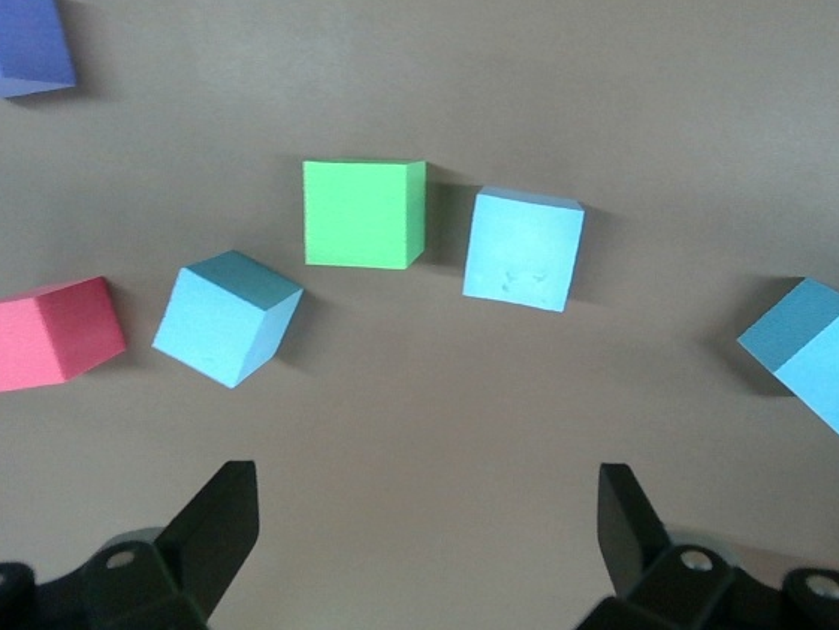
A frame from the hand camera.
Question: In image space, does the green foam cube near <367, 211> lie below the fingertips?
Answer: no

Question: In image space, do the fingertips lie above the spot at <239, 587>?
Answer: yes

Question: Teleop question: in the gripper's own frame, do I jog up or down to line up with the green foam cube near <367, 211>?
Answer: up

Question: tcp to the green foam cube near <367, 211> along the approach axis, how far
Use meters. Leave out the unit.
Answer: 0.176

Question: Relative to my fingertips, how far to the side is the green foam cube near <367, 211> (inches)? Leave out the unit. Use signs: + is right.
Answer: -1.8

